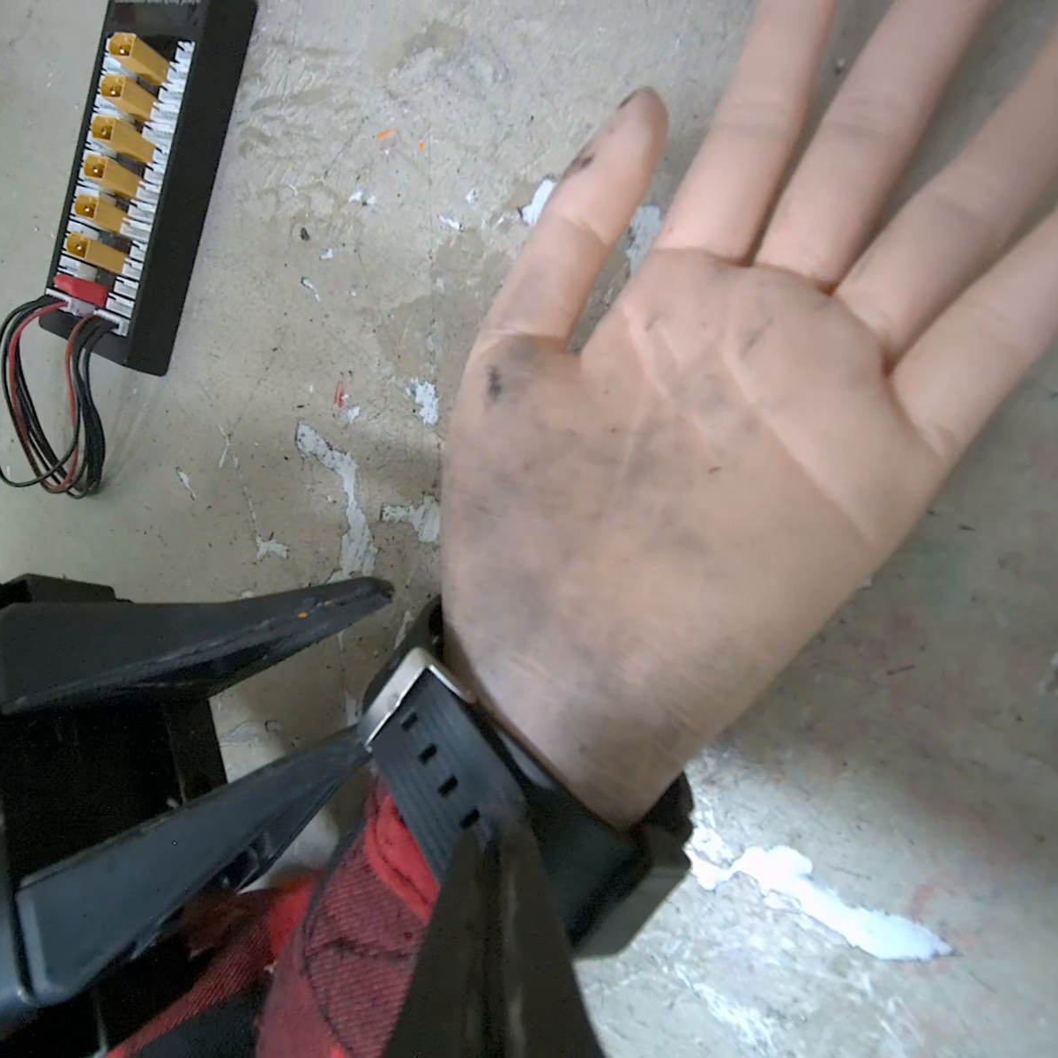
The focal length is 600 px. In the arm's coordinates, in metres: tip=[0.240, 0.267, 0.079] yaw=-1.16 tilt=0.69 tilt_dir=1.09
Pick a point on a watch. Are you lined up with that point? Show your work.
Watch: pixel (594, 851)
Where the gripper would land if it went straight down: (610, 744)
Offset right in the image ≈ 0.013 m, ignoring height (the point only appears left of the landing spot because of the viewpoint)
Offset up in the image ≈ -0.001 m
Image right, in the arm's axes = (cos(yaw), sin(yaw)) = (cos(-1.16), sin(-1.16)) = (0.399, -0.917)
Image up, in the arm's axes = (-sin(yaw), cos(yaw)) = (0.917, 0.399)
Move = offset right · image right + offset up · image up = 0.013 · (0.399, -0.917) + (-0.001) · (0.917, 0.399) = (0.004, -0.012) m
New position = tip + move = (0.240, 0.267) + (0.004, -0.012) = (0.244, 0.255) m
Length of the move = √(0.004² + (-0.012)²) = 0.013 m
Lined up (within 0.02 m)? 0.013 < 0.02, so yes
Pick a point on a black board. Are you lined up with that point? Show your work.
Black board: pixel (136, 182)
Where the gripper would land if it went straight down: (610, 744)
Offset right in the image ≈ -0.182 m
Offset up in the image ≈ 0.183 m
Image right, in the arm's axes = (cos(yaw), sin(yaw)) = (cos(-1.16), sin(-1.16)) = (0.399, -0.917)
Image up, in the arm's axes = (-sin(yaw), cos(yaw)) = (0.917, 0.399)
Move = offset right · image right + offset up · image up = -0.182 · (0.399, -0.917) + 0.183 · (0.917, 0.399) = (0.095, 0.240) m
New position = tip + move = (0.240, 0.267) + (0.095, 0.240) = (0.335, 0.507) m
Length of the move = √(0.095² + 0.240²) = 0.258 m
Lined up (within 0.02 m)? 0.258 ≥ 0.02, so no
